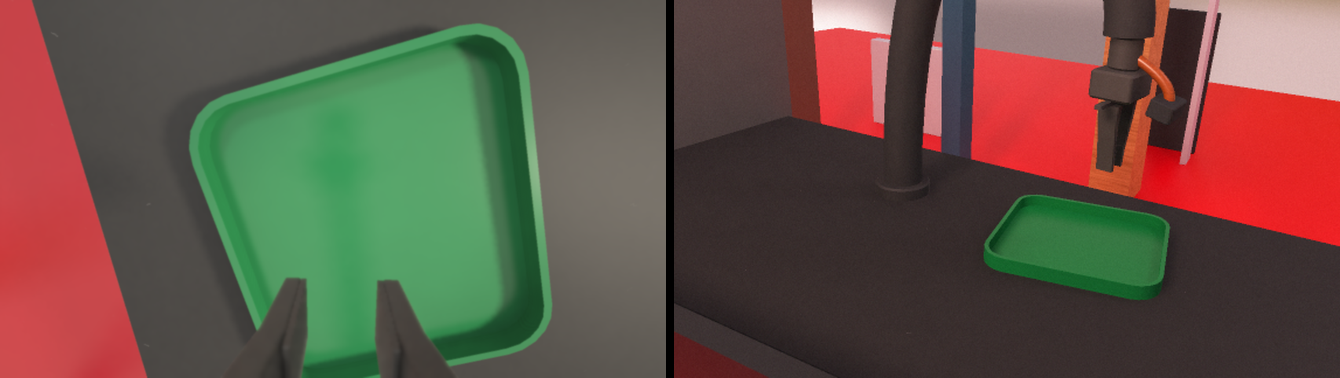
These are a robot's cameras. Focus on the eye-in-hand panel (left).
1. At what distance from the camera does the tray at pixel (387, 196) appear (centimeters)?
20.3 centimeters
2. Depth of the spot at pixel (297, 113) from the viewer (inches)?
7.5 inches
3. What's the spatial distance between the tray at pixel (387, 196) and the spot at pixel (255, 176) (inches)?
3.9 inches
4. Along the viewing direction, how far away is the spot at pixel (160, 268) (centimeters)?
22.4 centimeters
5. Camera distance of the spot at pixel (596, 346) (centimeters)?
23.3 centimeters
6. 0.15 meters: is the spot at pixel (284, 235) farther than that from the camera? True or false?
true
